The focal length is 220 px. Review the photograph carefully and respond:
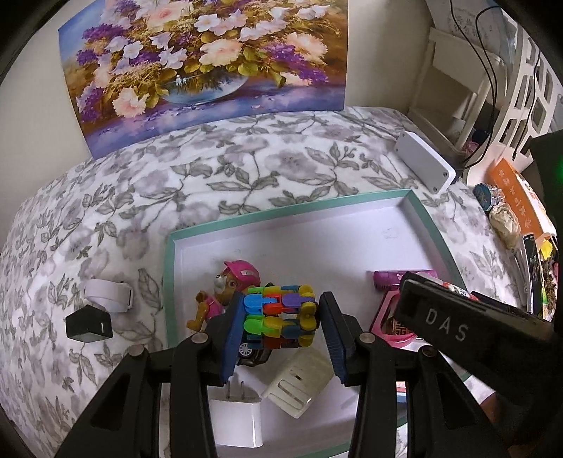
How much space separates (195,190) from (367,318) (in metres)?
0.256

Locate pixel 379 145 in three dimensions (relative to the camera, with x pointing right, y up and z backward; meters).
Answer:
(0.176, 0.171, -0.328)

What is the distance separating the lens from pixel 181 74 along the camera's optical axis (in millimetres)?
277

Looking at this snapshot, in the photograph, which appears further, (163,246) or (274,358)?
(163,246)

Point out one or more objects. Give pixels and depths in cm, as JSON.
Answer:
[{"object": "teal-rimmed tray", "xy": [169, 282], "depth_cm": 18.2}, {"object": "flowered counter", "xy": [211, 176], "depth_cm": 28.0}]

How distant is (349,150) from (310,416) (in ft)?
1.163

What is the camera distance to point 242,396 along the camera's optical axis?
0.485ft

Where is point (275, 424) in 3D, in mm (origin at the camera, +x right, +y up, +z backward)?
(-4, -156, -137)

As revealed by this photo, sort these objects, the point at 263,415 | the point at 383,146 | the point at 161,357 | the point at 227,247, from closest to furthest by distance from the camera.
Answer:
the point at 161,357 < the point at 263,415 < the point at 227,247 < the point at 383,146

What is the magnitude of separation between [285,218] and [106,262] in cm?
24.1

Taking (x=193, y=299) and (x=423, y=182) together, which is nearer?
(x=193, y=299)

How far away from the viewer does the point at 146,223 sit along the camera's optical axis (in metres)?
0.243

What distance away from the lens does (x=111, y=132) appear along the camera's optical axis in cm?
31.4

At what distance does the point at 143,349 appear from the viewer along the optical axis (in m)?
0.061

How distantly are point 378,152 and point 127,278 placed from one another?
41.0 cm

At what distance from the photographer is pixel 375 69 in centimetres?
36.3

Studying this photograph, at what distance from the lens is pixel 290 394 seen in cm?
11.6

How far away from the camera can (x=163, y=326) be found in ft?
0.596
